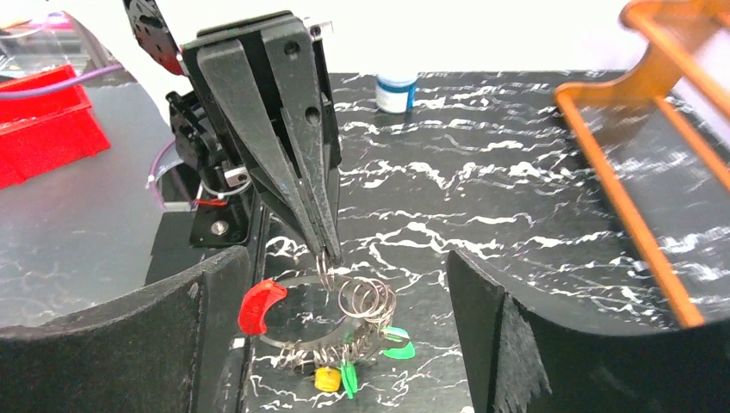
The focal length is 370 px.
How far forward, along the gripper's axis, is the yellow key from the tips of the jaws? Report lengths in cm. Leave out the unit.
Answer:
1.5
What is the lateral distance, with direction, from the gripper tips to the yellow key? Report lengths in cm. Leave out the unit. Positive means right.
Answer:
-2.5
